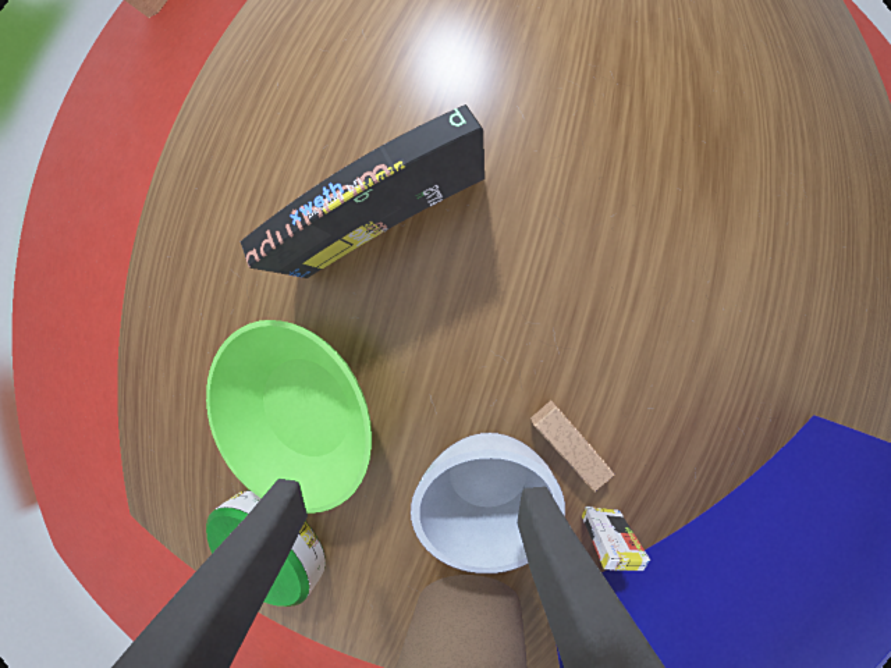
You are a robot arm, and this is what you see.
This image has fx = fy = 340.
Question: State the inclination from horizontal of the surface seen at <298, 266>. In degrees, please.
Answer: 90

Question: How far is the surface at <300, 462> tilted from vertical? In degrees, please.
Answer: 45

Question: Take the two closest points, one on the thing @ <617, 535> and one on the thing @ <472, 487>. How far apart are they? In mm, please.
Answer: 30

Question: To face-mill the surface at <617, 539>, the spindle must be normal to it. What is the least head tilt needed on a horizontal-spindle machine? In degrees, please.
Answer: 0

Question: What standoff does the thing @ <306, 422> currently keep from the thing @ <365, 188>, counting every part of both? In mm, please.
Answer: 23

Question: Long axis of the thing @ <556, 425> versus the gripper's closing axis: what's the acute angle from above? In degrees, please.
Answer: 47

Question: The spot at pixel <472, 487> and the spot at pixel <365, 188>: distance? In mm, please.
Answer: 154

